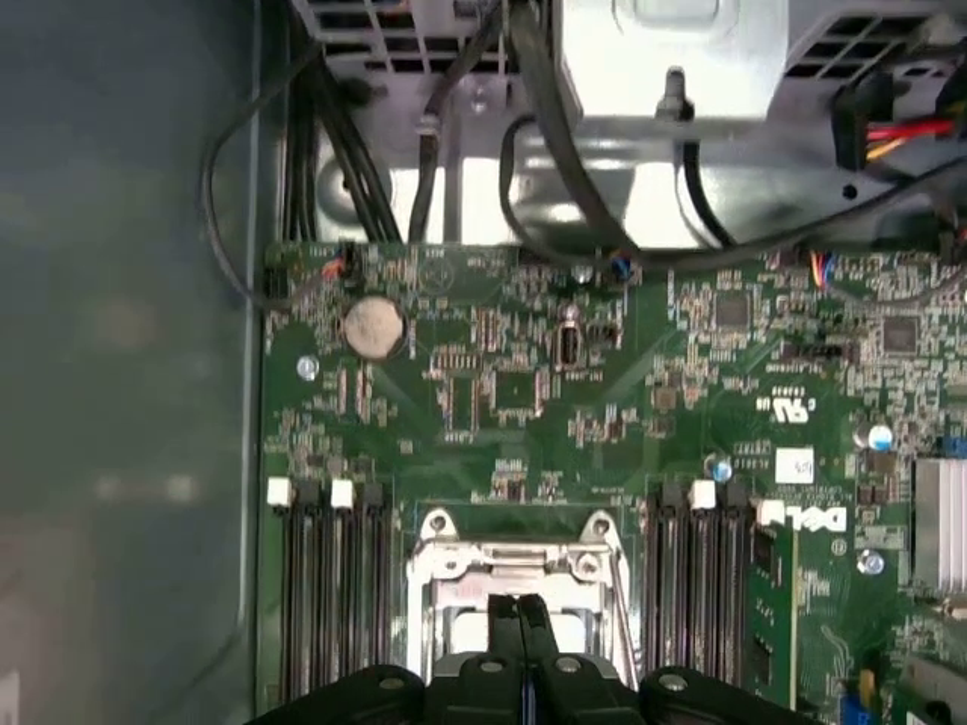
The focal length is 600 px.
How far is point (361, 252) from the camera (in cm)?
20.9
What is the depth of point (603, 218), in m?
0.159
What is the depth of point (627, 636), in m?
0.201
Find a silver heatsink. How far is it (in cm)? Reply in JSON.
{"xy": [942, 476], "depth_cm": 19.2}
